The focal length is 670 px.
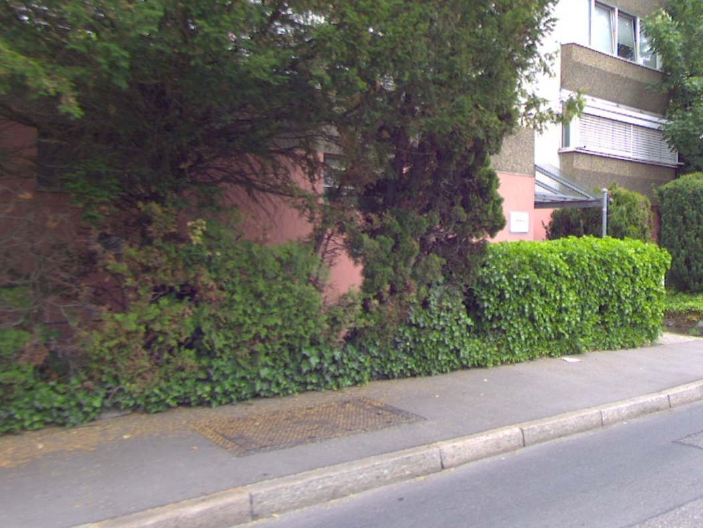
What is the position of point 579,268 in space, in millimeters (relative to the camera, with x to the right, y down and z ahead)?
(3124, 62, 8846)

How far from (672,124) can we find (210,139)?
14.9m

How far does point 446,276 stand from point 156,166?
3.53 meters

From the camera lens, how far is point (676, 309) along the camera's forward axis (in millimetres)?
11802

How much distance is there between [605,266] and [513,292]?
1978 millimetres

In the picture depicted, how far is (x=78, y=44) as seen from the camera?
3.64m

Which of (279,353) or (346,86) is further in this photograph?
(279,353)

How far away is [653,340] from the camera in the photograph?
9912 millimetres

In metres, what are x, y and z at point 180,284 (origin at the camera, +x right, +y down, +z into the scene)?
(-1.50, 0.17, 6.14)

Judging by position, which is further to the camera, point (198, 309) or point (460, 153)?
point (460, 153)

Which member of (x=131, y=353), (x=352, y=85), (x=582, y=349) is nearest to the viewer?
(x=352, y=85)

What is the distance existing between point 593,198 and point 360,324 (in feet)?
28.6

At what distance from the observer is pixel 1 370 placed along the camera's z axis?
4993 mm

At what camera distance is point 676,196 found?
12.1 meters

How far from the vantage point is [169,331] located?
5.59m

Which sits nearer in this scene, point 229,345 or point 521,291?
point 229,345

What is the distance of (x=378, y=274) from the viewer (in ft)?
22.3

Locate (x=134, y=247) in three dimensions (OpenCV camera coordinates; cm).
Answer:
(-169, -13, 544)

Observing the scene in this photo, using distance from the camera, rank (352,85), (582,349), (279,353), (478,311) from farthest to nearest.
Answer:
1. (582,349)
2. (478,311)
3. (279,353)
4. (352,85)

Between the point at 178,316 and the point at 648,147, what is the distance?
54.0 ft

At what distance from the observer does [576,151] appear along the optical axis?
16.5 meters

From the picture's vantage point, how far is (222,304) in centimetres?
586

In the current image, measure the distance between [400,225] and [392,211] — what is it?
0.56ft
